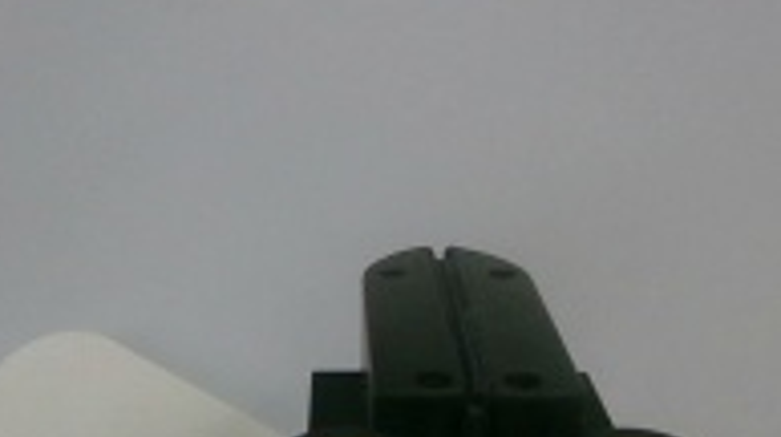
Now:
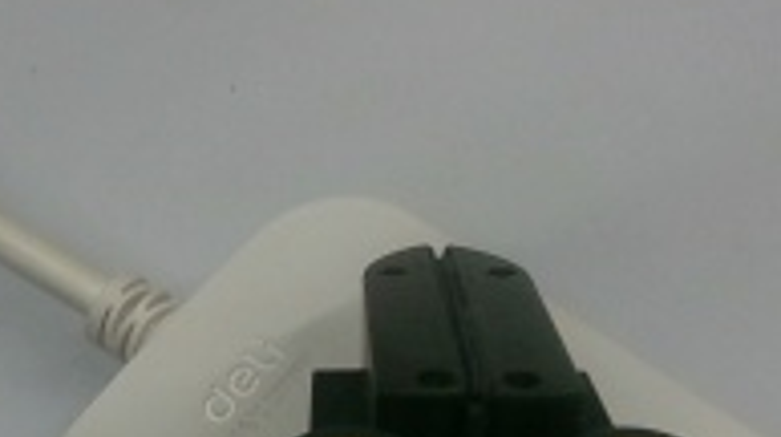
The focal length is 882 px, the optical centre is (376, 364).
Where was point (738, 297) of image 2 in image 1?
hidden
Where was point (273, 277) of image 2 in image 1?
[15, 395]
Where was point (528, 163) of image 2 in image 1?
[233, 279]
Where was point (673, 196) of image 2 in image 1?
[342, 296]
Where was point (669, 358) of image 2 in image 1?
hidden
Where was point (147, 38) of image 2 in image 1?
out of view
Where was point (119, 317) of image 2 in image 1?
out of view
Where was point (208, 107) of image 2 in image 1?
out of view
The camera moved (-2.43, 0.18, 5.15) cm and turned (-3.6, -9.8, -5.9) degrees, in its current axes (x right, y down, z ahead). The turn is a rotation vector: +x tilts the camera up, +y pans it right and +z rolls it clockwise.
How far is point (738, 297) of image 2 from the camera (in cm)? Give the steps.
In image 1: hidden, so can't triangulate
Depth by eye ≈ 15.4 cm
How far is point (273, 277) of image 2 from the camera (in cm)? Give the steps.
In image 1: (15, 395)
Lens distortion: small
With the camera's turn undone = (15, 395) rotated by (3.6, 9.8, 5.9) degrees = (182, 312)
Shift in x = 182 - 273 = -91 px
Pixels from centre = 182 - 376 = -194 px
Depth = (focal length · move right - pixels from centre · move ahead) / shift = (882 · (-2.43) - (-194) · 5.15) / (-91) = (-2143.26 - (-999.1)) / (-91) = -1144.16 / (-91) = 12.6 cm
